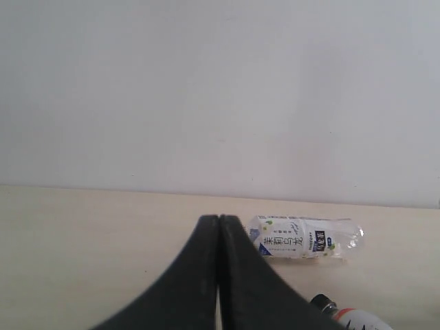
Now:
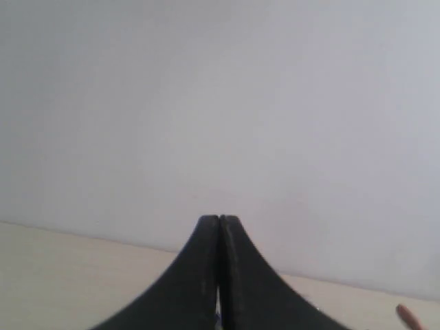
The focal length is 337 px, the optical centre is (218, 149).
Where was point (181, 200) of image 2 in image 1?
[207, 145]
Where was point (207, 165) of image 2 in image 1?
[228, 106]
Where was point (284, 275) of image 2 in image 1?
[319, 206]
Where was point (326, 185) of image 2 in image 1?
[356, 110]
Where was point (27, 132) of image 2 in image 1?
[43, 97]
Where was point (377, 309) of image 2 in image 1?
[418, 228]
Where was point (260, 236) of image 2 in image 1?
[291, 171]
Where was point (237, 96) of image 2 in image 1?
[249, 27]
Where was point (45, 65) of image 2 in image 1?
[46, 24]
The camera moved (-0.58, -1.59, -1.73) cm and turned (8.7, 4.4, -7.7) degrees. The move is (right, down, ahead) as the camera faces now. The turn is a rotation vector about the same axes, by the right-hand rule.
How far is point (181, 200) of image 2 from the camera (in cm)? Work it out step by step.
Match in image 1: (207, 145)
Lens distortion: small
Without the rotation = (207, 145) rotated by (-8.7, -4.4, 7.7) degrees = (178, 193)
Disparity in y = 193 - 200 = -7 px, too small to triangulate
Depth ≈ 70.2 cm
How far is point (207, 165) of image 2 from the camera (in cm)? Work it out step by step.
Match in image 1: (228, 106)
Lens distortion: small
Without the rotation = (228, 106) rotated by (-8.7, -4.4, 7.7) degrees = (204, 157)
Disparity in y = 157 - 165 = -8 px, too small to triangulate
Depth ≈ 69.6 cm
